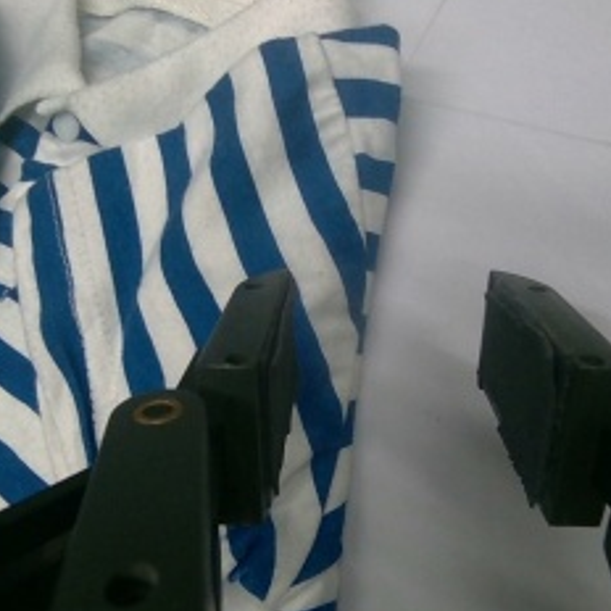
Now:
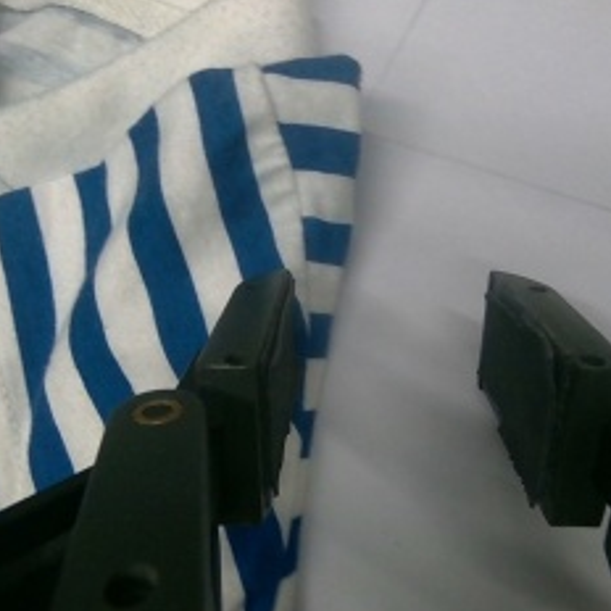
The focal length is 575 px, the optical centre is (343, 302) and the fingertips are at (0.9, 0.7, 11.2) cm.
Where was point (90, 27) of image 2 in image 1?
[166, 24]
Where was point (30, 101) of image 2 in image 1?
[122, 75]
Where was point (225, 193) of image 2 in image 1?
[290, 137]
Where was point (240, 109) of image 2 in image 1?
[303, 67]
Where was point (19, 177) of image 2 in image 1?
[112, 138]
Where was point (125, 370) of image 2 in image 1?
[210, 285]
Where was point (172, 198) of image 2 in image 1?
[247, 141]
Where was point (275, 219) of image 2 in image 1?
[332, 158]
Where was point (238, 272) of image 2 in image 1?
[301, 202]
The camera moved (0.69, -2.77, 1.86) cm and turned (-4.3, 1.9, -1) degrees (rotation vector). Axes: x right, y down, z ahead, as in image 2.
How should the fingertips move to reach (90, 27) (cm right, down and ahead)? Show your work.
Same point in image 1: (166, 24)
Lens distortion: small
Without the rotation = (166, 24) rotated by (4.3, -1.9, 1) degrees = (143, -38)
Parallax in y = -38 - 27 = -65 px
Pixels from centre = -38 - 302 = -340 px
Depth = (focal length * move down - pixels from centre * move ahead) / parallax = (575 * (-2.77) - (-340) * 1.86) / (-65) = (-1592.75 - (-632.4)) / (-65) = -960.35 / (-65) = 14.8 cm
Right of the camera = (x - centre x) * depth / focal length = (90 - 343) * 14.8 / 575 = -6.5 cm
Down from the camera = (y - centre y) * depth / focal length = (27 - 302) * 14.8 / 575 = -7.1 cm
From the fingertips = (right, down, depth) - fingertips = (-6.5, -7.1, 14.8) - (0.9, 0.7, 11.2) = (-7.4, -7.8, 3.6) cm
Between the fingers? no
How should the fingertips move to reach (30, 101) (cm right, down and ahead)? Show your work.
Same point in image 1: (122, 75)
Lens distortion: small
Without the rotation = (122, 75) rotated by (4.3, -1.9, 1) degrees = (96, 16)
Parallax in y = 16 - 101 = -85 px
Pixels from centre = 16 - 302 = -286 px
Depth = (focal length * move down - pixels from centre * move ahead) / parallax = (575 * (-2.77) - (-286) * 1.86) / (-85) = (-1592.75 - (-531.96)) / (-85) = -1060.79 / (-85) = 12.5 cm
Right of the camera = (x - centre x) * depth / focal length = (30 - 343) * 12.5 / 575 = -6.8 cm
Down from the camera = (y - centre y) * depth / focal length = (101 - 302) * 12.5 / 575 = -4.4 cm
From the fingertips = (right, down, depth) - fingertips = (-6.8, -4.4, 12.5) - (0.9, 0.7, 11.2) = (-7.7, -5.1, 1.3) cm
Between the fingers? no
